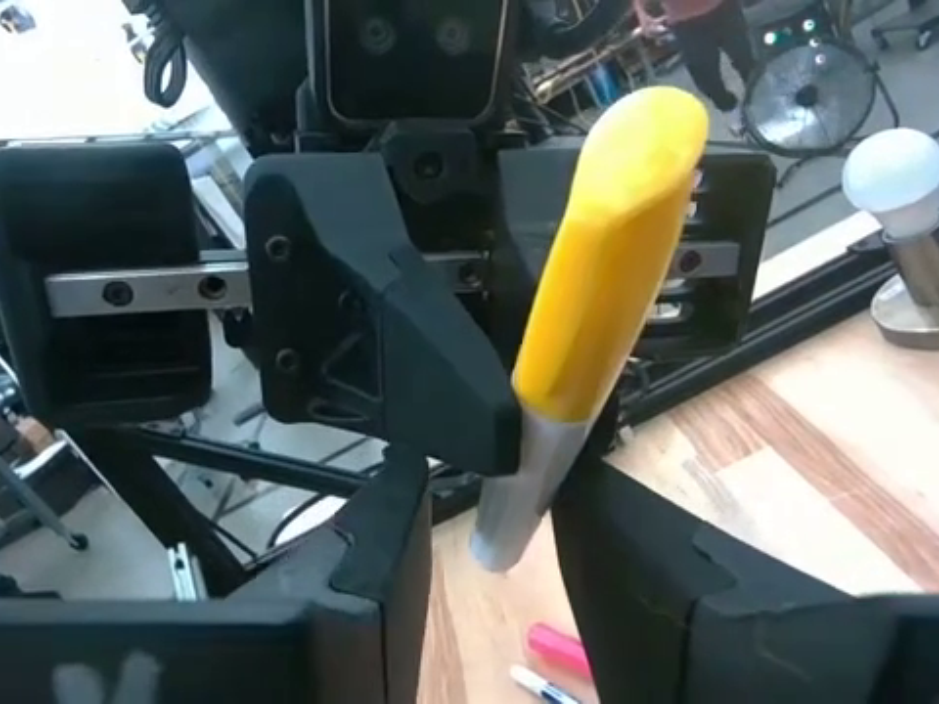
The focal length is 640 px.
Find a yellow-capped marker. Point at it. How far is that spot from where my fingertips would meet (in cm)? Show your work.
Where the fingertips would meet: pixel (492, 463), depth ≈ 10.9 cm
Yellow-capped marker: pixel (617, 237), depth ≈ 5.5 cm
Ahead = object depth − fingertip depth = 5.5 − 10.9 = -5.4 cm
Right of the fingertips ≈ 0.6 cm
Down from the fingertips ≈ -2.9 cm
Distance = √(ahead² + right² + down²) = √((-5.4)² + 0.6² + (-2.9)²) = 6.2 cm
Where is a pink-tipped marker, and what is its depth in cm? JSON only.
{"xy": [552, 644], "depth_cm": 40.0}
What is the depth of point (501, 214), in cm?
13.6
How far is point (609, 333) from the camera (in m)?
0.065
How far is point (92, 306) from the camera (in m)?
0.138
